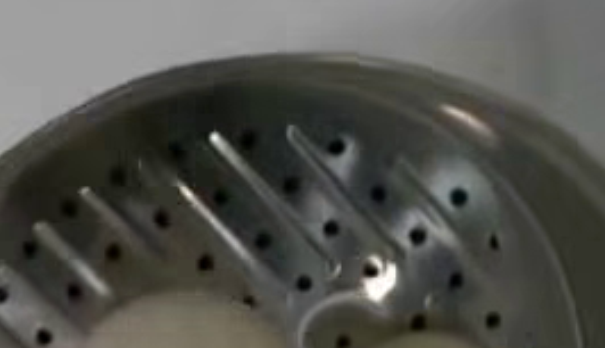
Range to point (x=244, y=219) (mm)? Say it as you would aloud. three hundred millimetres
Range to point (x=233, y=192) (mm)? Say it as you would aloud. two hundred ninety-seven millimetres
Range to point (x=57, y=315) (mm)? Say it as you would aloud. two hundred eighty-nine millimetres
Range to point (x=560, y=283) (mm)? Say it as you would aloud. three hundred twenty-two millimetres
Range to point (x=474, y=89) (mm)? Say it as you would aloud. two hundred thirty-five millimetres
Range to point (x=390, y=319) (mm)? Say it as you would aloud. three hundred eighteen millimetres
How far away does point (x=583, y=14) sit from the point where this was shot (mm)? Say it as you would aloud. four hundred seventy-nine millimetres
